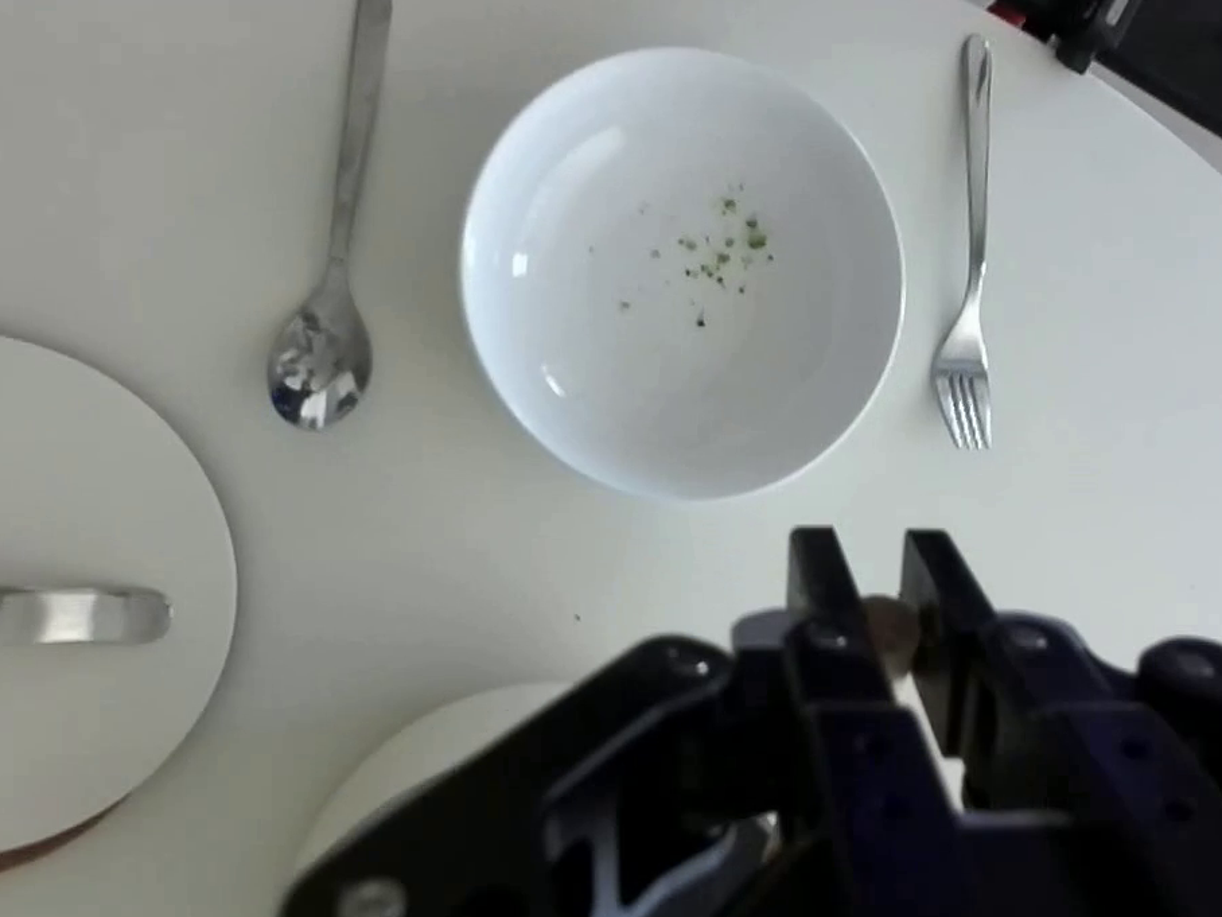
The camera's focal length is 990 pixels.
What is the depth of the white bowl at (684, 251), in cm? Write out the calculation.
Real span ≈ 17.8 cm
Edges: (462, 274), (902, 274)
Apparent span = 902 − 462 = 440 px
Depth = focal length × real span ÷ apparent span = 990 × 17.8 ÷ 440 = 40.0 cm
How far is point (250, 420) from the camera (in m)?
0.41
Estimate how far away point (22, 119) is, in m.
0.39
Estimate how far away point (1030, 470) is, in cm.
48.3
